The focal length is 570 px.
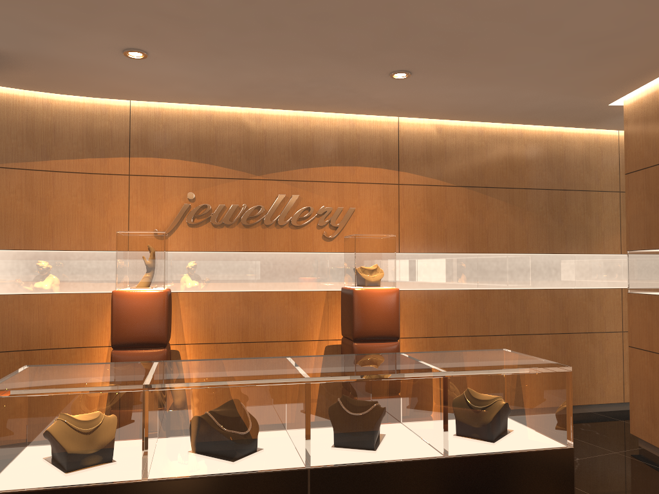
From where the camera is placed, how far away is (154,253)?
192 inches

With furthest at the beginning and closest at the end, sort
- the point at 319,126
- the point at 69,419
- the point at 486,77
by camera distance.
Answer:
the point at 319,126, the point at 486,77, the point at 69,419

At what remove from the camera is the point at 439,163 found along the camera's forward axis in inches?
249

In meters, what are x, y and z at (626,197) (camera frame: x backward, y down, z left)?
(-5.53, -0.48, -2.88)

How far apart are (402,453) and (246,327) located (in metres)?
3.51

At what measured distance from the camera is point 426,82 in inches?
196

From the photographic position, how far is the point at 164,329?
15.9 feet

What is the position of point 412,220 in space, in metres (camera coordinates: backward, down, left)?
(-6.22, -0.29, -0.91)

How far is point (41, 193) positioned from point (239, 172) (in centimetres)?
185

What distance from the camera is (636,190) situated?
5368 mm

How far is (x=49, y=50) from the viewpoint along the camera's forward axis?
4.26 metres

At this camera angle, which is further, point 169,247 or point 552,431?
point 169,247

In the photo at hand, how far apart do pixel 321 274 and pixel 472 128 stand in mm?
2388

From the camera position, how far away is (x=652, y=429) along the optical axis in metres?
5.10

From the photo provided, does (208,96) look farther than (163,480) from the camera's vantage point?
Yes

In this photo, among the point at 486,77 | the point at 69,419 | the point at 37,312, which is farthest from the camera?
the point at 37,312

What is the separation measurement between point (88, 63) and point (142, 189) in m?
1.41

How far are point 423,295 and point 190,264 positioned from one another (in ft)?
8.18

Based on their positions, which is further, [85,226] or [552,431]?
[85,226]

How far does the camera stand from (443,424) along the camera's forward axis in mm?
2513

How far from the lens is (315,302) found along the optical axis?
5.95 meters

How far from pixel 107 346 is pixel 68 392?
3.52m

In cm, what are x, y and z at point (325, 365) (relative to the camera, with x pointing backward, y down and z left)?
(-268, 56, 2)
